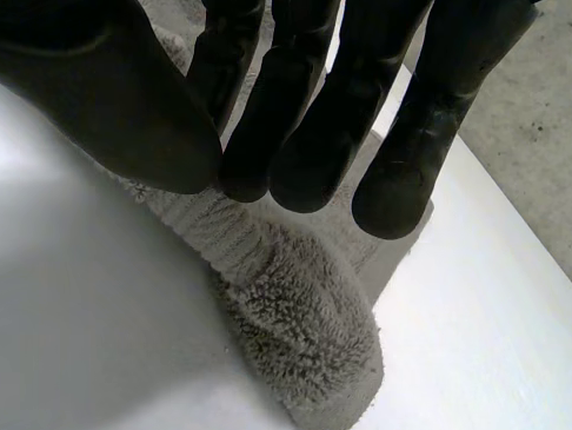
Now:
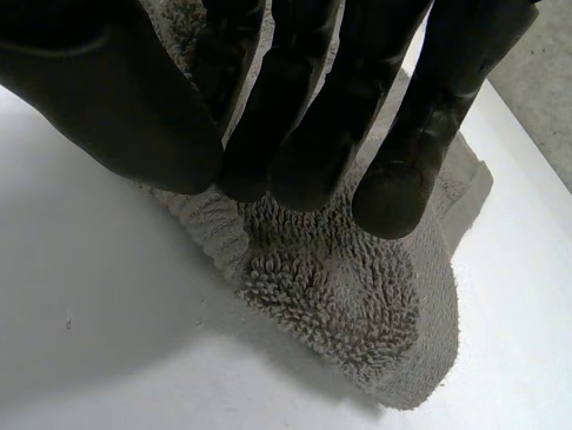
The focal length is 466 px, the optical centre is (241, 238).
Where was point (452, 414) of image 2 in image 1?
out of view
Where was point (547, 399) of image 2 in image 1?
[483, 416]
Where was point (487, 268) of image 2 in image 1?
[427, 292]
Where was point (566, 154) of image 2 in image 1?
[511, 174]
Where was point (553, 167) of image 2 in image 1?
[500, 186]
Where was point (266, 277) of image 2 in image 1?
moved
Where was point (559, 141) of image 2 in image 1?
[503, 162]
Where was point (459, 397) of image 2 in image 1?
[392, 421]
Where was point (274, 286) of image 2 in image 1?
moved
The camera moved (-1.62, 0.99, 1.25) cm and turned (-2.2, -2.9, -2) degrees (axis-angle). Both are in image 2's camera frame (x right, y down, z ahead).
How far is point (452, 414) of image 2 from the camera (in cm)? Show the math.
Same point in image 1: out of view, so can't triangulate
Depth by eye: about 18.5 cm
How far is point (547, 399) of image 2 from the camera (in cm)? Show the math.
Same point in image 1: (483, 416)
Lens distortion: small
Corrected for the turn = (483, 416) rotated by (2.2, 2.9, 2) degrees = (504, 409)
Disparity in x = 504 - 547 = -43 px
Pixels from centre = 504 - 241 = 263 px
Depth = (focal length * move right - pixels from centre * move ahead) / disparity = (466 * (-1.62) - 263 * 1.25) / (-43) = (-754.92 - 328.75) / (-43) = -1083.67 / (-43) = 25.2 cm
